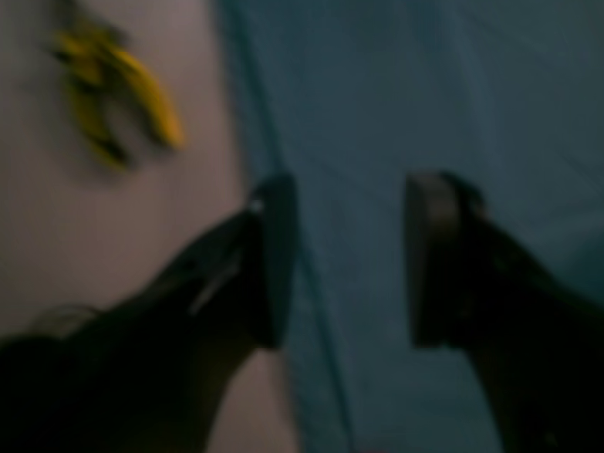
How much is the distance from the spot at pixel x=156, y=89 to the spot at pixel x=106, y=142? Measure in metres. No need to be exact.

0.05 metres

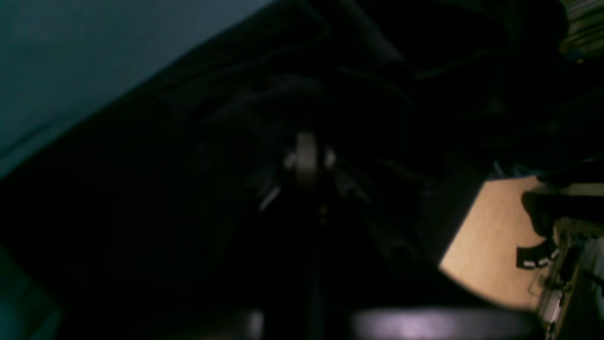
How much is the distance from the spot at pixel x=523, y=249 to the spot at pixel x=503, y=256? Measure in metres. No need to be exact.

0.19 metres

